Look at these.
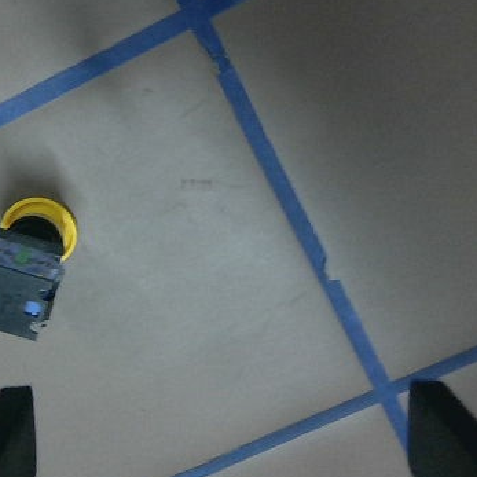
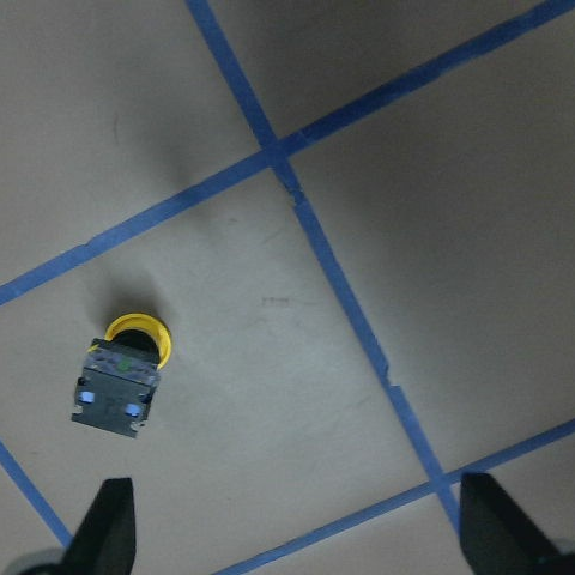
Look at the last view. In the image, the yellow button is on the left.
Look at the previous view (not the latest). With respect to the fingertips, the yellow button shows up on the left side of the frame.
